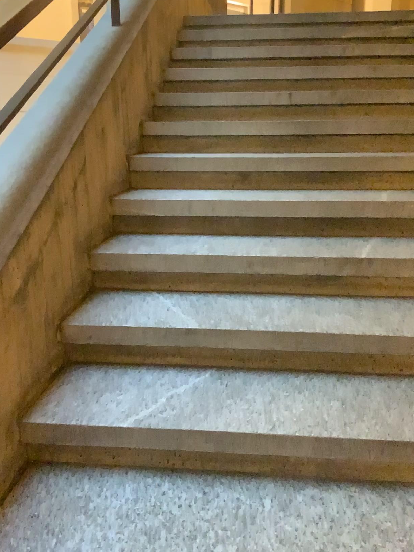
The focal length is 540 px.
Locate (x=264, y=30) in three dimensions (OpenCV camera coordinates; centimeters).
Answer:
(41, -175, 383)

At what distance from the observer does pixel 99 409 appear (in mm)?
1489

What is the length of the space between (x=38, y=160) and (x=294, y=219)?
39.8 inches

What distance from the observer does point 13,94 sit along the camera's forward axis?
1.72 m

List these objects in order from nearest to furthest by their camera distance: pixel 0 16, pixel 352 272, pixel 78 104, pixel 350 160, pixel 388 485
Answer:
pixel 388 485 < pixel 0 16 < pixel 352 272 < pixel 78 104 < pixel 350 160

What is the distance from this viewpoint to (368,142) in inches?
105

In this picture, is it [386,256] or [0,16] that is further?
[386,256]

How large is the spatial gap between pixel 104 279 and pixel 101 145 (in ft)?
1.81

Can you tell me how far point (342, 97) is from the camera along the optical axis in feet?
9.80

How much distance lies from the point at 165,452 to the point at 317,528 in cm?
44

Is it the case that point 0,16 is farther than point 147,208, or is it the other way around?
point 147,208

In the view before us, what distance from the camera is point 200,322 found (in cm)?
170

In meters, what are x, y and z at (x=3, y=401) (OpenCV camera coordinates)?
(-0.51, 0.32, 1.37)

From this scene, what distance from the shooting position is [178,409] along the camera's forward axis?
4.87ft

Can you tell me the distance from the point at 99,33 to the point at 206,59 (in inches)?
40.3

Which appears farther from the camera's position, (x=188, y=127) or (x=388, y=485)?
(x=188, y=127)

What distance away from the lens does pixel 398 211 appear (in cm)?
213

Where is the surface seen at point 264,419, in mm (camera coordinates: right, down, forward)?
(151, 376, 1423)

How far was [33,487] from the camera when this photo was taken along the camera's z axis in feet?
4.61

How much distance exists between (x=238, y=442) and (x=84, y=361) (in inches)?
24.5

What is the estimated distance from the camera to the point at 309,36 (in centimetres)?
377

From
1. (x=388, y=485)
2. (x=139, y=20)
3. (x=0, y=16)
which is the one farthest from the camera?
(x=139, y=20)

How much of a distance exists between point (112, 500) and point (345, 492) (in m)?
0.59
